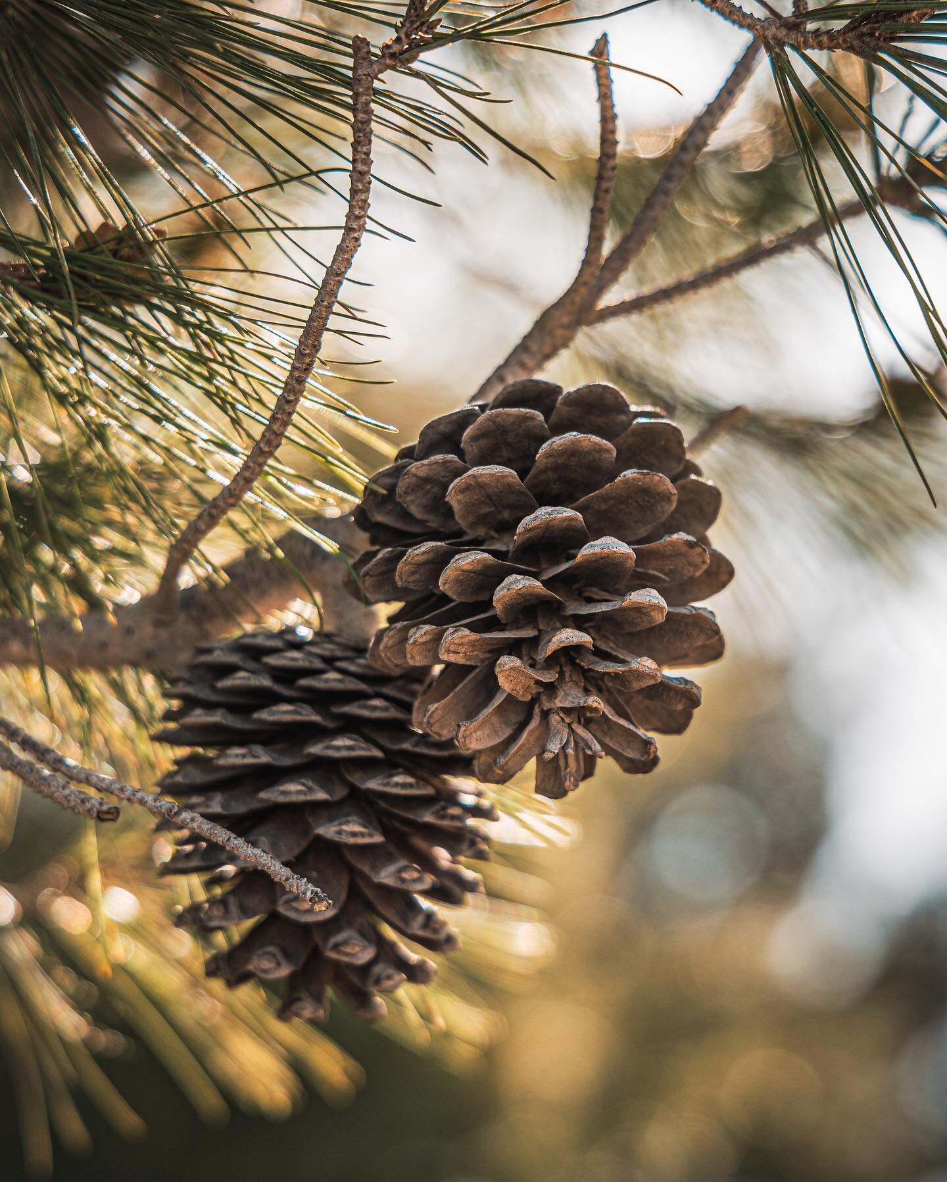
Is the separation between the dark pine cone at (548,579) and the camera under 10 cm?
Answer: no
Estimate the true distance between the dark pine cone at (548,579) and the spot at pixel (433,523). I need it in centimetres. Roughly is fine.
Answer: 3
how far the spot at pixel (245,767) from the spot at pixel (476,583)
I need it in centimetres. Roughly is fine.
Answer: 7
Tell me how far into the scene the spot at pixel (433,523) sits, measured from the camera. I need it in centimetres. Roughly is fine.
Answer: 29
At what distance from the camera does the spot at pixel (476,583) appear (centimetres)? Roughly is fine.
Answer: 27
